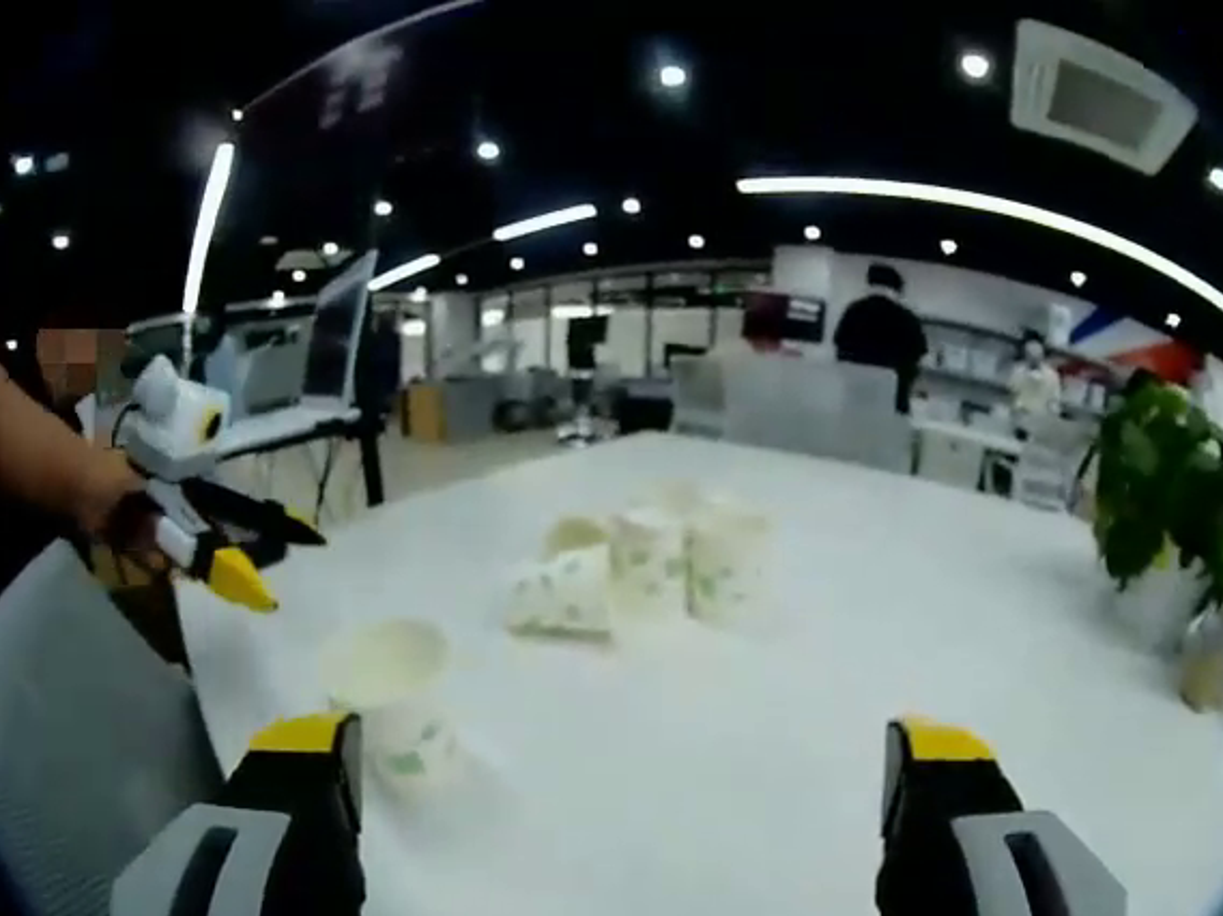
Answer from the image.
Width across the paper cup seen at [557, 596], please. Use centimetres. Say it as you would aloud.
Eight centimetres

